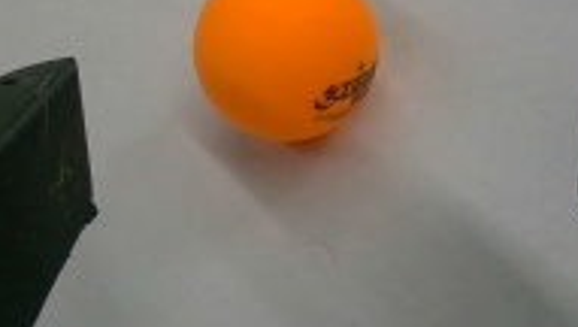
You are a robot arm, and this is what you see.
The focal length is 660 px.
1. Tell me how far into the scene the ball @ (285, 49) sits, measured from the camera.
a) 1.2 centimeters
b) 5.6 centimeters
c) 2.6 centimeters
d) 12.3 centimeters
d)
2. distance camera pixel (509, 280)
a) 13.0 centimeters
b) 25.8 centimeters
a)
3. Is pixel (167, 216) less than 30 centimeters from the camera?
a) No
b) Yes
b)
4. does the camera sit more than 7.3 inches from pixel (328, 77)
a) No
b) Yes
a)
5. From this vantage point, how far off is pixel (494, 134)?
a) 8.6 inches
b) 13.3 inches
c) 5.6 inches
c)
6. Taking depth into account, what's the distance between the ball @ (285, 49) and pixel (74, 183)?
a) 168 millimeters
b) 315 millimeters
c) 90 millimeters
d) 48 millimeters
d)
